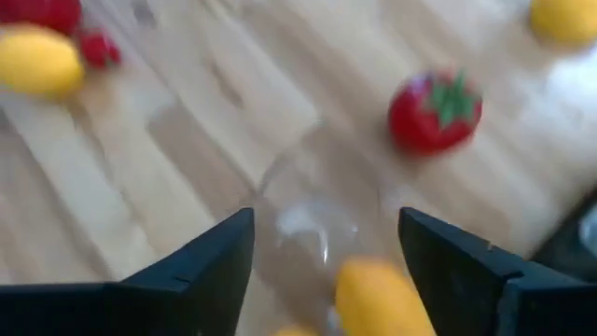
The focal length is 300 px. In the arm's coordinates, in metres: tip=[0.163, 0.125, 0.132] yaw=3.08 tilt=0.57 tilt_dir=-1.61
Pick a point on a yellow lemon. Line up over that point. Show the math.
Yellow lemon: at (42, 71)
Spot straight below the gripper: (319, 228)
Offset right in the image ≈ -0.230 m
Offset up in the image ≈ 0.124 m
Image right, in the arm's axes = (cos(yaw), sin(yaw)) = (cos(3.08), sin(3.08)) = (-0.998, 0.062)
Image up, in the arm's axes = (-sin(yaw), cos(yaw)) = (-0.062, -0.998)
Move = offset right · image right + offset up · image up = -0.230 · (-0.998, 0.062) + 0.124 · (-0.062, -0.998) = (0.222, -0.138) m
Target = tip + move = (0.163, 0.125) + (0.222, -0.138) = (0.385, -0.013) m
Distance to move = √(0.222² + (-0.138)²) = 0.261 m
Lined up before the move (within 0.02 m)? 0.261 ≥ 0.02, so no
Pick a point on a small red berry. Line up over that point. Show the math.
Small red berry: at (100, 51)
Spot straight below the gripper: (319, 228)
Offset right in the image ≈ -0.197 m
Offset up in the image ≈ 0.153 m
Image right, in the arm's axes = (cos(yaw), sin(yaw)) = (cos(3.08), sin(3.08)) = (-0.998, 0.062)
Image up, in the arm's axes = (-sin(yaw), cos(yaw)) = (-0.062, -0.998)
Move = offset right · image right + offset up · image up = -0.197 · (-0.998, 0.062) + 0.153 · (-0.062, -0.998) = (0.187, -0.165) m
Target = tip + move = (0.163, 0.125) + (0.187, -0.165) = (0.350, -0.040) m
Distance to move = √(0.187² + (-0.165)²) = 0.249 m
Lined up before the move (within 0.02 m)? 0.249 ≥ 0.02, so no
